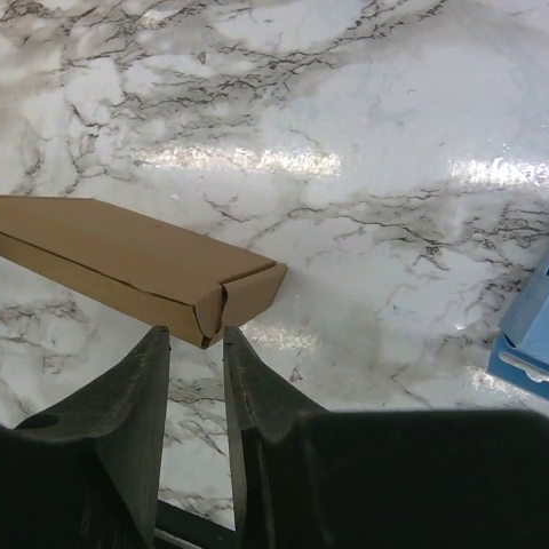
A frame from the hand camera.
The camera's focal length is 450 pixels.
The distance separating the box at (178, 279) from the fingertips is 2.7 cm.
